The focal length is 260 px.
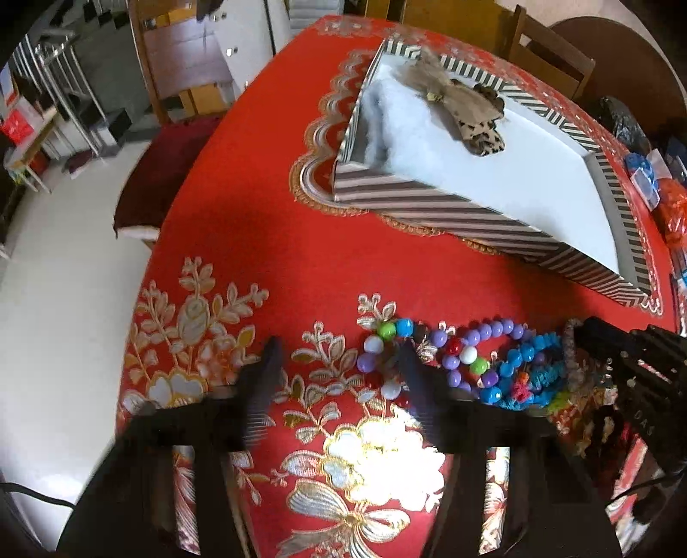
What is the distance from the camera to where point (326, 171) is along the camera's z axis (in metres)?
0.165

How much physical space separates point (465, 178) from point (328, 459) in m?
0.202

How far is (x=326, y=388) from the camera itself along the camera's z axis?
122 millimetres

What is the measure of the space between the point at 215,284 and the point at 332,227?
0.074 metres

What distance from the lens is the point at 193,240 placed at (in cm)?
14.3

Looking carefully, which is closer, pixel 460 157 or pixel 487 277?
pixel 487 277

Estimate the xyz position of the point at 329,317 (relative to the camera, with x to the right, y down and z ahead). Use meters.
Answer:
(-0.005, 0.019, 0.134)

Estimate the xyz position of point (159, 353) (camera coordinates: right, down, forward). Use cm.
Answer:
(-10.1, 4.0, 11.9)

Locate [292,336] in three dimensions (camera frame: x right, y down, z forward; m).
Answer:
(-0.024, 0.028, 0.129)

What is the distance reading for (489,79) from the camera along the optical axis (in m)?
0.200

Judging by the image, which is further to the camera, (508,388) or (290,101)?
(290,101)

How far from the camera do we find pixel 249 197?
0.155 m

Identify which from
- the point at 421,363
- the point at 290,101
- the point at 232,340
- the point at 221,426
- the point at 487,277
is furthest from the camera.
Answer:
the point at 290,101

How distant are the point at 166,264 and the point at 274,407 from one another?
10.5cm

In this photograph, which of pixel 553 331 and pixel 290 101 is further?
pixel 290 101

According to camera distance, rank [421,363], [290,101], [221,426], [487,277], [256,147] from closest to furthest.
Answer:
1. [221,426]
2. [421,363]
3. [487,277]
4. [256,147]
5. [290,101]

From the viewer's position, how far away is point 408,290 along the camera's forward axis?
14.2cm

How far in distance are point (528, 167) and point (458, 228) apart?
0.467 ft

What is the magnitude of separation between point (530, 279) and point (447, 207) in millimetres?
87

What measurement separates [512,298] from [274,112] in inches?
9.05

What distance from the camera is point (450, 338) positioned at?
0.126m

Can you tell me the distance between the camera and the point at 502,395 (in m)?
0.114

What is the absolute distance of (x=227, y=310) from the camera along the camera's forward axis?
131 mm
